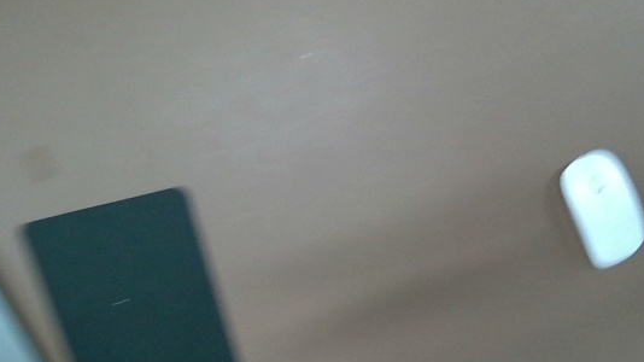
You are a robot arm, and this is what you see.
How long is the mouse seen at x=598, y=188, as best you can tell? 4.4 inches
